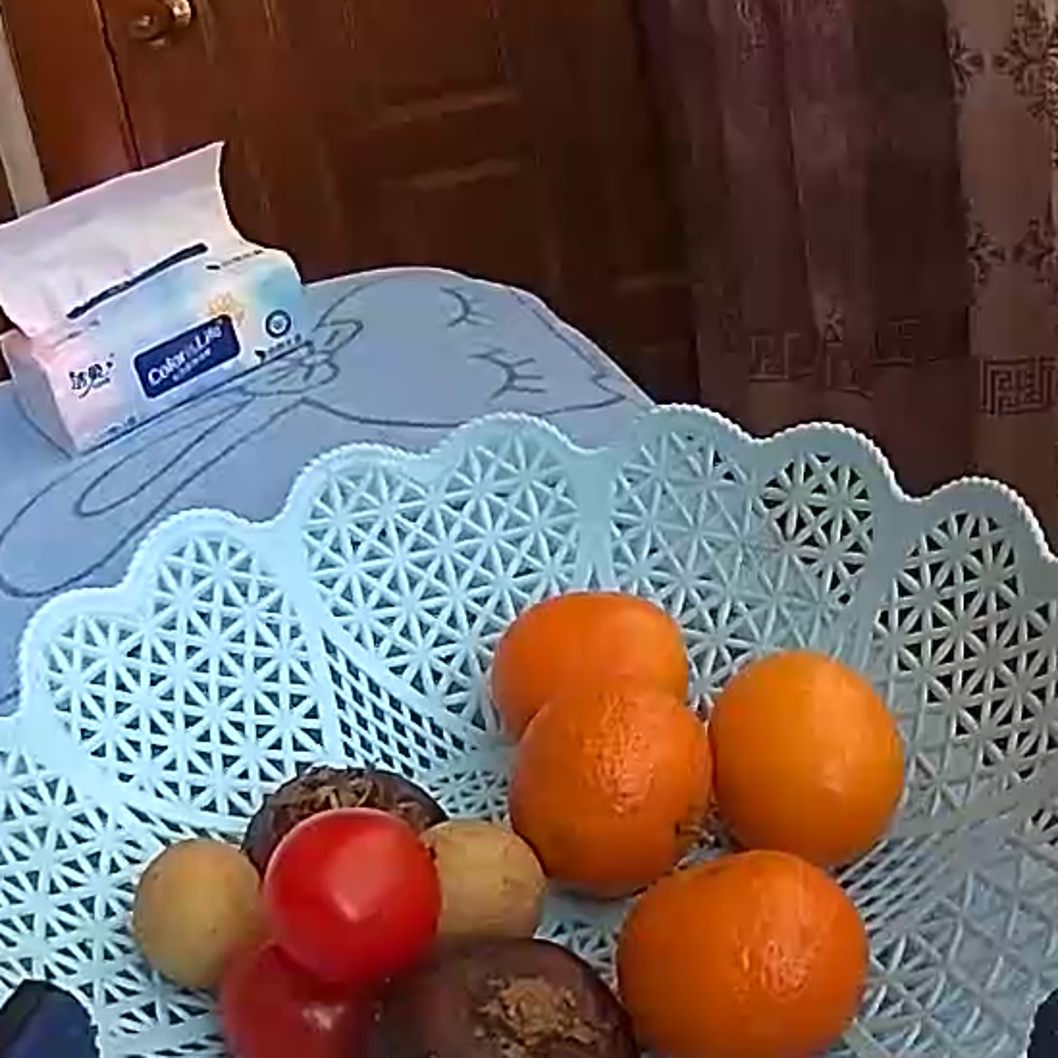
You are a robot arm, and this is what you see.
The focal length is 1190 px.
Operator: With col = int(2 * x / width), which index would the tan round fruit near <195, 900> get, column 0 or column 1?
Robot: column 0
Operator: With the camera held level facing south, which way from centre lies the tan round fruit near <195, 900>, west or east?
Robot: east
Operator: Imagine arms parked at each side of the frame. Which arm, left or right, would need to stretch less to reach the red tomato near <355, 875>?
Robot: left
